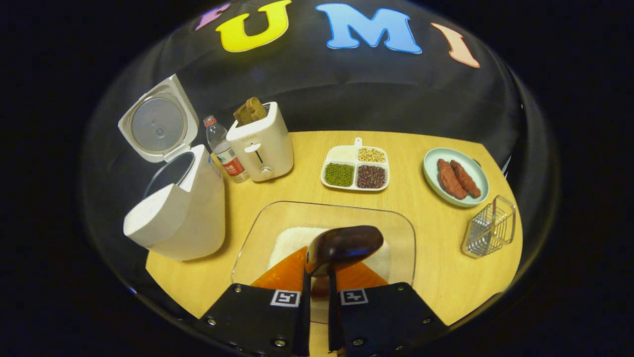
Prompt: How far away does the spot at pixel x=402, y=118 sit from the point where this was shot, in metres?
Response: Its depth is about 0.492 m.

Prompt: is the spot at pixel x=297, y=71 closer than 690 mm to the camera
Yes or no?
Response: Yes

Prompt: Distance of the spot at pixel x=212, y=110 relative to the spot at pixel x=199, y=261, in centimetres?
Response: Looks like 69.9 cm.

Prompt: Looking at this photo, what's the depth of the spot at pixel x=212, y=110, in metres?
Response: The camera is 0.551 m from the spot at pixel x=212, y=110.

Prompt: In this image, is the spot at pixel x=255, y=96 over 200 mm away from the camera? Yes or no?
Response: Yes

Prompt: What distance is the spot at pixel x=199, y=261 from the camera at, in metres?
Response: About 0.260 m.

